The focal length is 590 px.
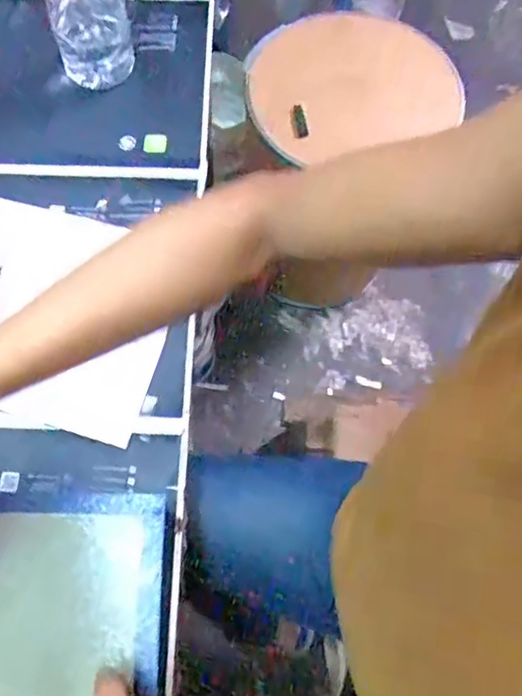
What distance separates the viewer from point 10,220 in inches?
24.33

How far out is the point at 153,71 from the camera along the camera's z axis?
2.363 feet

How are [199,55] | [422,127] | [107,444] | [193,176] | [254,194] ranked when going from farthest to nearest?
[422,127], [199,55], [193,176], [107,444], [254,194]

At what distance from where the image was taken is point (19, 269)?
611 mm

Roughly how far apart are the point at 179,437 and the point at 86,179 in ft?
1.018

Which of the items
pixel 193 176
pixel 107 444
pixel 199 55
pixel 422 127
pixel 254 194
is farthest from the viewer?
pixel 422 127

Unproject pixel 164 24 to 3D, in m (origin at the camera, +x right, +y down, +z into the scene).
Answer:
(-0.123, -0.413, 0.709)

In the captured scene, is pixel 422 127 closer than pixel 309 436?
No

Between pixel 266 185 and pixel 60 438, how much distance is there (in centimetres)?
32.4

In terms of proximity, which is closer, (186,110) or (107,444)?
(107,444)

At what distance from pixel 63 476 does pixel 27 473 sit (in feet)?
0.111

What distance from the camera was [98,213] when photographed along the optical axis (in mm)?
629

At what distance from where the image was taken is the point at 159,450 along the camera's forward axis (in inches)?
22.08

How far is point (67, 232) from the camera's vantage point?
61.6 centimetres

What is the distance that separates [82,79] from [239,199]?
436 millimetres

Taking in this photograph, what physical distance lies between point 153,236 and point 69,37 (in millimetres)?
449

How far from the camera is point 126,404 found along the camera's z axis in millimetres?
566

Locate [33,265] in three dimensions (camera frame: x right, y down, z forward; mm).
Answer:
(-244, -88, 613)

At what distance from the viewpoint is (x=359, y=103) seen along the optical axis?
3.383 feet

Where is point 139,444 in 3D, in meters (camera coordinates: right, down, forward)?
(-0.115, 0.088, 0.562)

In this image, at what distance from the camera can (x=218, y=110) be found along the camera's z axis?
1.498 m

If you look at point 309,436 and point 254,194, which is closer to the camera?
point 254,194

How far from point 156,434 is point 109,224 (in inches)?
9.01
